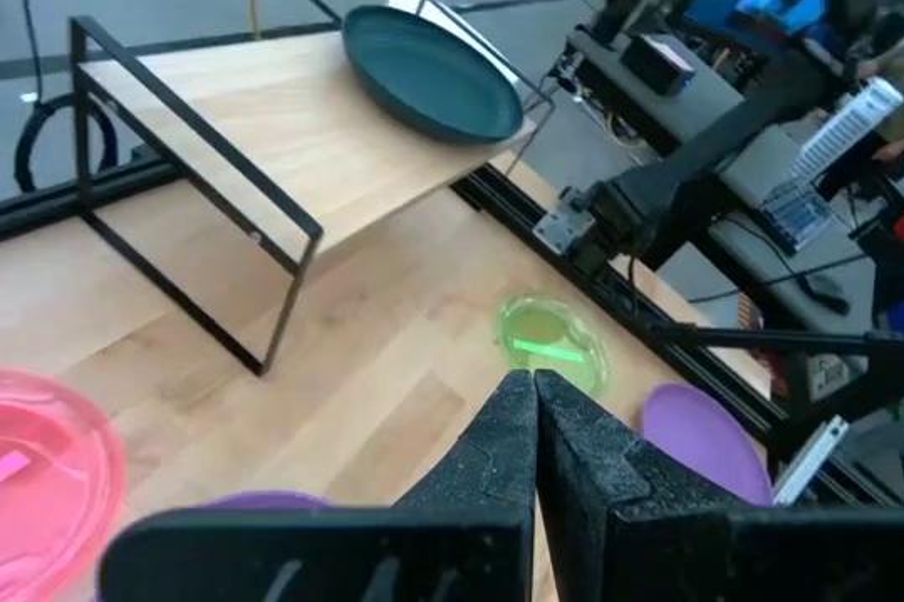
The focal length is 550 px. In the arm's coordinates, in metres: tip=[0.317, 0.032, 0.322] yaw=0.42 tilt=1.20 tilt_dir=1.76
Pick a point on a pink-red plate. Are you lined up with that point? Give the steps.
Pink-red plate: pixel (34, 445)
Spot straight below the gripper: below the picture
Offset right in the picture ~ -0.148 m
Offset up in the picture ~ 0.111 m
Picture right, in the arm's axes = (cos(yaw), sin(yaw)) = (cos(0.42), sin(0.42)) = (0.913, 0.408)
Picture up, in the arm's axes = (-sin(yaw), cos(yaw)) = (-0.408, 0.913)
Move = offset right * picture right + offset up * picture up = -0.148 * (0.913, 0.408) + 0.111 * (-0.408, 0.913) = (-0.180, 0.041) m
Target = tip + move = (0.317, 0.032) + (-0.180, 0.041) = (0.137, 0.073) m
Distance to move = sqrt((-0.180)**2 + 0.041**2) = 0.185 m
Lined up (within 0.02 m)? 0.185 >= 0.02, so no
